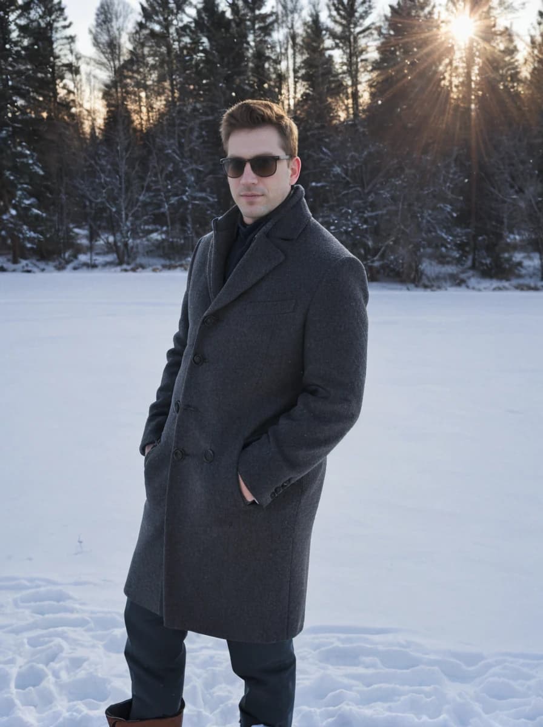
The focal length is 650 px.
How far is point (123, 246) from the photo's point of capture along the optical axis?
79.8ft

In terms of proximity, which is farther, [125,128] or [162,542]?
[125,128]

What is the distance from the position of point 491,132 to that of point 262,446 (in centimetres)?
2337

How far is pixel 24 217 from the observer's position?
2394 cm

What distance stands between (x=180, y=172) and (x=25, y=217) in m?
6.05

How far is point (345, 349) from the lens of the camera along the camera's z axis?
1.48m

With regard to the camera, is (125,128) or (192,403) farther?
(125,128)

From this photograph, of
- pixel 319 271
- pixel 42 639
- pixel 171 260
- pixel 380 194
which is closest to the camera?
pixel 319 271

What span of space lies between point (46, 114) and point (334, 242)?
28.8 metres

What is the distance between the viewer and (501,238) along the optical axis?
843 inches

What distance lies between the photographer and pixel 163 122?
1024 inches

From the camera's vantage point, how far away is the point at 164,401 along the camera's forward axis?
6.28 ft

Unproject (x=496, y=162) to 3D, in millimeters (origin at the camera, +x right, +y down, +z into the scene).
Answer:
(7265, -6502, 21031)

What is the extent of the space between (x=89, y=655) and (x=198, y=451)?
1308 mm

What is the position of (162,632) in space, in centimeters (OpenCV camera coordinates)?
(-28, 70, 170)

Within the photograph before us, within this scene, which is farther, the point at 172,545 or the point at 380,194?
the point at 380,194

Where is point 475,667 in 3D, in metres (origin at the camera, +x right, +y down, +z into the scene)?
(0.75, 1.12, 2.40)

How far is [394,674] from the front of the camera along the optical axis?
2359mm

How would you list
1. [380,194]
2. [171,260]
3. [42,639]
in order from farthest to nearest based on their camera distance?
[171,260] → [380,194] → [42,639]

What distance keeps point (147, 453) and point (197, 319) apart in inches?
16.4

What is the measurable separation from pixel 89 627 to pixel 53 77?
28.7m

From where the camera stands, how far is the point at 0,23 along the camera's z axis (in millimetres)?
24891

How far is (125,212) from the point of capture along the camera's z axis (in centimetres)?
2481
